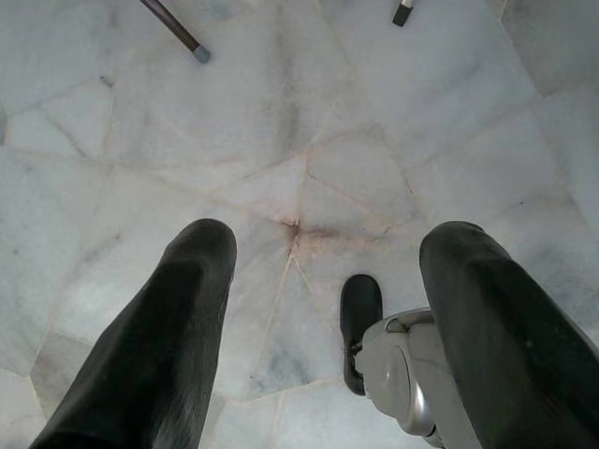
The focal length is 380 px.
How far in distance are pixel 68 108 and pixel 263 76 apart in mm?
368

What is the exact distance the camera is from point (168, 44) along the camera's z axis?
69.5 cm

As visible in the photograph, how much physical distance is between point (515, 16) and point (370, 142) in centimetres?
35.4

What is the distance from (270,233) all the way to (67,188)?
38.0cm

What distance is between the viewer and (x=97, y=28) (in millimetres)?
708

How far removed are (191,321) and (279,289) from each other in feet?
1.899

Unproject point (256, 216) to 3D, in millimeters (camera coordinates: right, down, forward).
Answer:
(-77, -16, 655)

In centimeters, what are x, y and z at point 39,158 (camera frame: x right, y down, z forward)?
(-48.3, -12.4, 69.2)

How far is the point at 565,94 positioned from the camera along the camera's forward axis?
25.90 inches

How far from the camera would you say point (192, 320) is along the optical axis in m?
0.068

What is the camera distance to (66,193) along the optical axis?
680 mm

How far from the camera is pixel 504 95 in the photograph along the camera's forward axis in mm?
661

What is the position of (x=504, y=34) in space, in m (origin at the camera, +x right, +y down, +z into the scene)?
(0.365, -0.344, 0.675)

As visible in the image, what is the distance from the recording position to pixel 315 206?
652mm

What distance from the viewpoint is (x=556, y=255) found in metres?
0.631

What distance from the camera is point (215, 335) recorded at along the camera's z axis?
8.5 cm

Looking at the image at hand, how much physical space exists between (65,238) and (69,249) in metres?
0.021

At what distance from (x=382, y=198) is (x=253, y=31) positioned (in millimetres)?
387
